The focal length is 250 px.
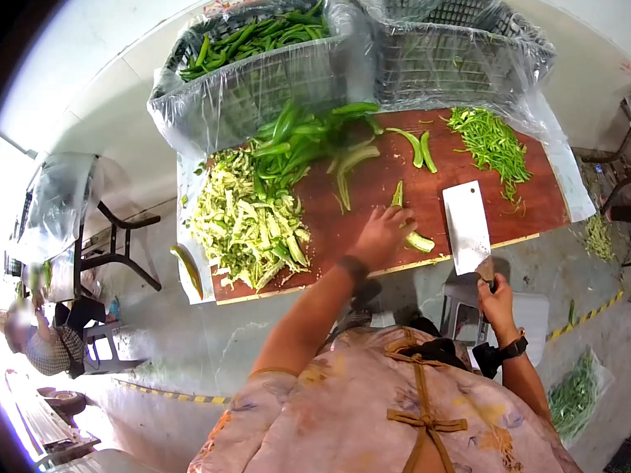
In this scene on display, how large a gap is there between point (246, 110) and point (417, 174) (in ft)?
1.41

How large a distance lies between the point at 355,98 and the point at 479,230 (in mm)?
445

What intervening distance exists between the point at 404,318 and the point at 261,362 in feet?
3.27

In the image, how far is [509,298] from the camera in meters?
0.35

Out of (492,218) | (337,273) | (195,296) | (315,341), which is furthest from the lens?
(195,296)

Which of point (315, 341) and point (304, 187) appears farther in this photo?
point (304, 187)

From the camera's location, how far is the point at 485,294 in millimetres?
374

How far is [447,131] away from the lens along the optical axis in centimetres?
53.9

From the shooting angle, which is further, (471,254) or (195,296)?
(195,296)

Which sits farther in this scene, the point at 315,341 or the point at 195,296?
the point at 195,296

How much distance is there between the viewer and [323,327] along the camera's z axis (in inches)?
14.14

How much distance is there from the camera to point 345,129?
0.57 meters

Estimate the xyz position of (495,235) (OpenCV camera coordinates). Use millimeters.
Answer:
(429, -9, 493)

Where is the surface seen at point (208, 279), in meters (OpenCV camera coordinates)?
(-0.270, 0.101, 0.580)

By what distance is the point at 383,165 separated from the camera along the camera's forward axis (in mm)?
556

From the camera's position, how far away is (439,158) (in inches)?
21.19

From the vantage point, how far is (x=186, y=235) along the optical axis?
60.8 centimetres

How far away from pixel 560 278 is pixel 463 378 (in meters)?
1.48

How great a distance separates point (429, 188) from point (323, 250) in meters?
0.28

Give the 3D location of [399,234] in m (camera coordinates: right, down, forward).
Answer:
(0.153, -0.004, 0.446)

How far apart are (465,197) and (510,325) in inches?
10.51

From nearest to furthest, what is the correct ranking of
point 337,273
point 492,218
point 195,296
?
point 337,273 < point 492,218 < point 195,296

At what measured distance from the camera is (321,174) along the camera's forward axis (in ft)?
1.90
